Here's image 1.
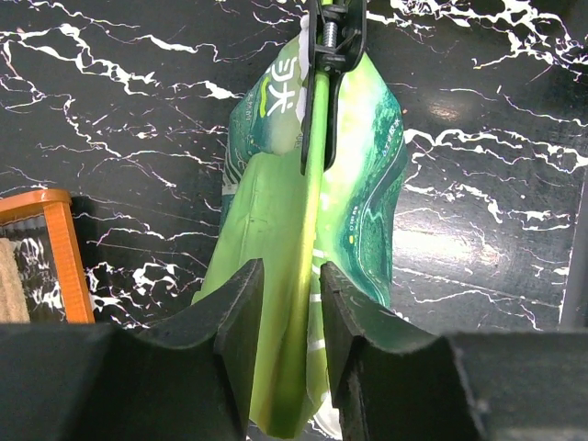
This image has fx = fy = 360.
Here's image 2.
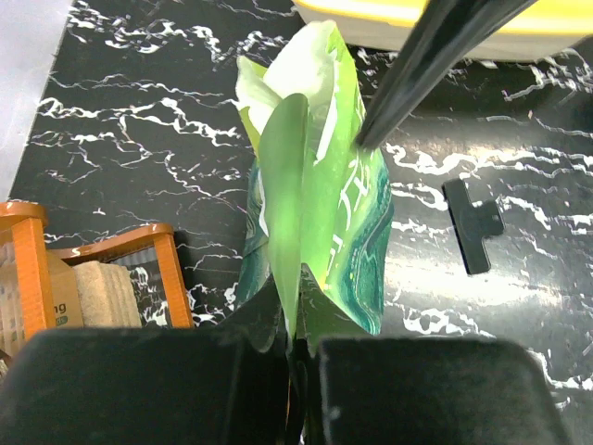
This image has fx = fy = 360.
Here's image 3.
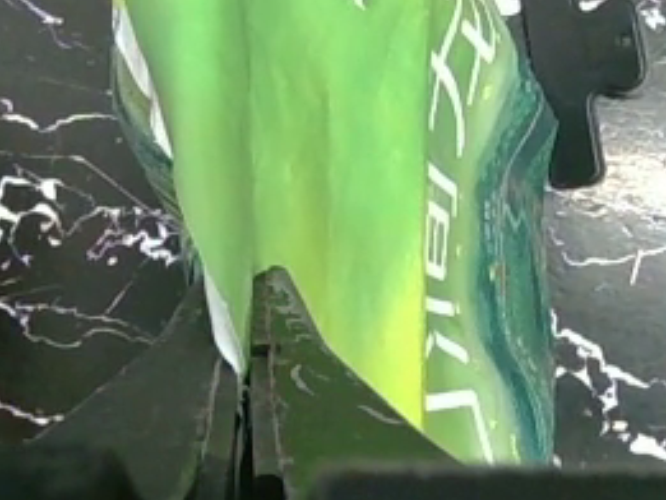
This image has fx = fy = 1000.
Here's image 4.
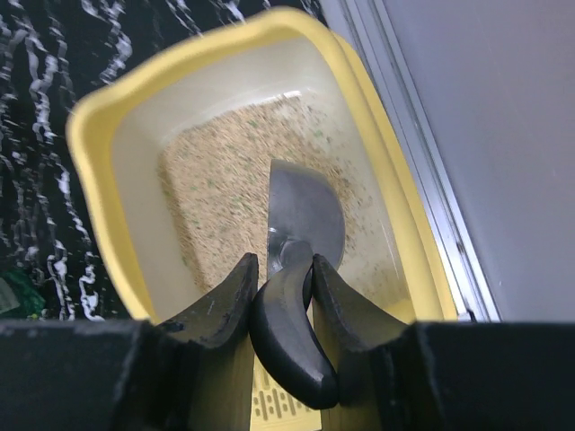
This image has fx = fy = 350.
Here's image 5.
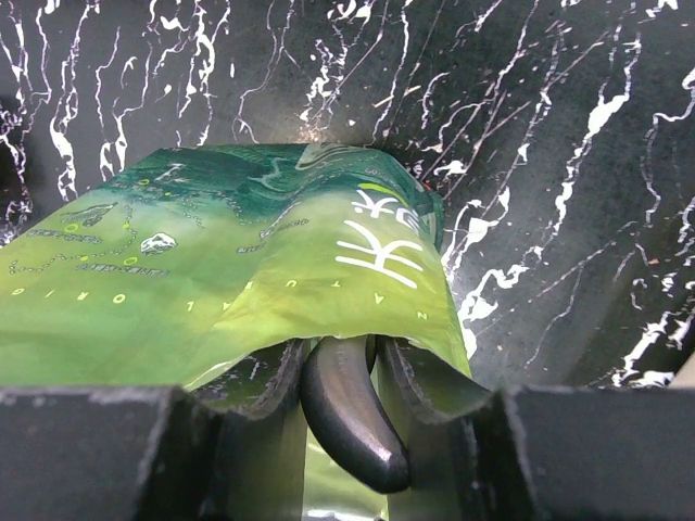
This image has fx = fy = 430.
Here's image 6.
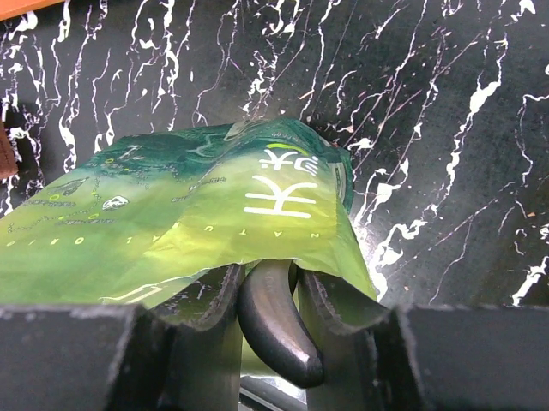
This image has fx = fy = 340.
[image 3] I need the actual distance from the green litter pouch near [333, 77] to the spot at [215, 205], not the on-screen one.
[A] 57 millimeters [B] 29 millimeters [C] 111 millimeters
A
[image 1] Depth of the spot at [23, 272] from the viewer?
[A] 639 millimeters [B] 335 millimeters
B
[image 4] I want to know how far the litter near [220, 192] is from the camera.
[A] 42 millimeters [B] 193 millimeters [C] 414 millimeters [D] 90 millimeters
C
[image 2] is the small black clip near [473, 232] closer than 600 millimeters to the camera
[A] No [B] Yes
B
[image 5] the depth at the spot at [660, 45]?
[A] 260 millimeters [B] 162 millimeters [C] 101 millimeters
A
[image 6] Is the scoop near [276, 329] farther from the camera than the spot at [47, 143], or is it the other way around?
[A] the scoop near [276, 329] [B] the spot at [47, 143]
B
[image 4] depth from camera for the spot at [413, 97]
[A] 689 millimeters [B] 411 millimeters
B
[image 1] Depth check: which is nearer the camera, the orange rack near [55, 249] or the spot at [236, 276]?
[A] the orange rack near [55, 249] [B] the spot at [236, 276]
B
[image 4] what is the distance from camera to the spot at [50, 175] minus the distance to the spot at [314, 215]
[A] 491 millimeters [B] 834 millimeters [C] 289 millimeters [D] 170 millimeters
C
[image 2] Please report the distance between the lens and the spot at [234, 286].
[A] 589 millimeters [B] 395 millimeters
B
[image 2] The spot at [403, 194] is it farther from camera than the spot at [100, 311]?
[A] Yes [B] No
A
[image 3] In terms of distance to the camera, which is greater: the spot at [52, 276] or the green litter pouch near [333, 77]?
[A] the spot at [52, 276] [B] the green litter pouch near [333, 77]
A
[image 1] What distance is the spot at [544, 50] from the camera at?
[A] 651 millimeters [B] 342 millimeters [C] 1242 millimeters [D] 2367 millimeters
B
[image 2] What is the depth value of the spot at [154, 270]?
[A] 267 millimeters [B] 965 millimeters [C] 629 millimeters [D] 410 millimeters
D
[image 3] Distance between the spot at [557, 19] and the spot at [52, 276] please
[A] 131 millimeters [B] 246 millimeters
B
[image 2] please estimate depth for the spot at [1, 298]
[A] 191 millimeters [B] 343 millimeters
B
